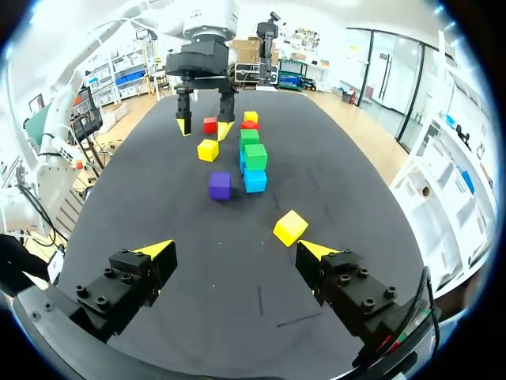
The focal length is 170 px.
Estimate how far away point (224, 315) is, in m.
0.143
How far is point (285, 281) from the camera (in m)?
0.172
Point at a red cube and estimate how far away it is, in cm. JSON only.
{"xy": [209, 122], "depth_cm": 37.7}
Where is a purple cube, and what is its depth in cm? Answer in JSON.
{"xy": [220, 182], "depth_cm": 24.0}
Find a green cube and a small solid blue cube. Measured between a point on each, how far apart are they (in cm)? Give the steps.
Green cube: pixel (255, 153), depth ~ 24.2 cm
Small solid blue cube: pixel (255, 178), depth ~ 25.0 cm
Offset in the image plane ~ 3.6 cm
Depth offset = 25.0 - 24.2 = 0.8 cm
Total distance = sqrt(offset in the image plane**2 + depth offset**2) = sqrt(3.6**2 + 0.8**2) = 3.7 cm
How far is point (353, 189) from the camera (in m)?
0.278
